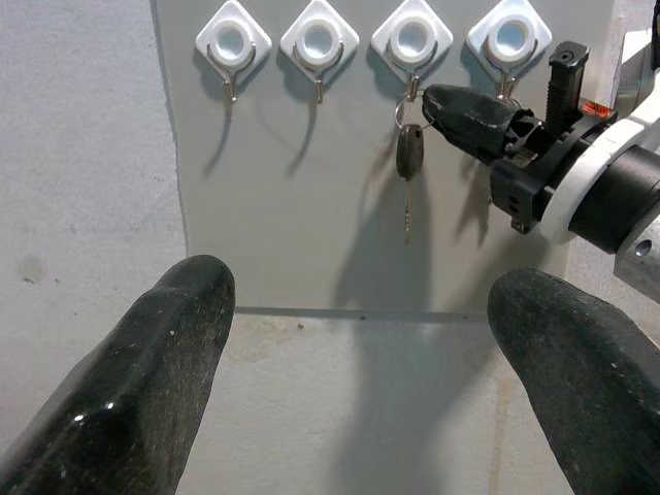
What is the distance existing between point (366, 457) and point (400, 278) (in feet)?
0.599

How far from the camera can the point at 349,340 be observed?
0.351m

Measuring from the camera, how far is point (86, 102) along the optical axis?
0.307 m

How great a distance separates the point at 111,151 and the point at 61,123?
4.2cm

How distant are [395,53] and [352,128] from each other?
5.6 cm

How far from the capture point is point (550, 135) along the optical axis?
20.6 centimetres

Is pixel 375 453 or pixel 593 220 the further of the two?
pixel 375 453

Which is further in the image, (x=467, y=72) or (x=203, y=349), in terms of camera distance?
(x=467, y=72)

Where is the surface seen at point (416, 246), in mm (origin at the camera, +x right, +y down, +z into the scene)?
(63, -2, 319)

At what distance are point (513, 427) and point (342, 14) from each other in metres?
0.360

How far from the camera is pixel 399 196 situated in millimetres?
308

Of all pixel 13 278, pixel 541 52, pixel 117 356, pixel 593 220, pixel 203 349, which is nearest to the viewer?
pixel 117 356

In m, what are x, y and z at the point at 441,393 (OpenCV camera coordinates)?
(0.094, 0.125, 0.361)

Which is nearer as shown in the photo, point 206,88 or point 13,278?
point 206,88

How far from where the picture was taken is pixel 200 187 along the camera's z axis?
318mm

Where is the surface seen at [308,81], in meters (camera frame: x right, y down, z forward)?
(-0.017, -0.116, 0.287)

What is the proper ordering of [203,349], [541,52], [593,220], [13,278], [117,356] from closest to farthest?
[117,356] < [203,349] < [593,220] < [541,52] < [13,278]

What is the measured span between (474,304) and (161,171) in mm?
265

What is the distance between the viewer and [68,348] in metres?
0.376

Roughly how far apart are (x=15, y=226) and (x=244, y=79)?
22.8 centimetres

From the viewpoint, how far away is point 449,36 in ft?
0.886

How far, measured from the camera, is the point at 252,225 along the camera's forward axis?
32.4 centimetres

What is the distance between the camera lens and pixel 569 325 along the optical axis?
7.4 cm
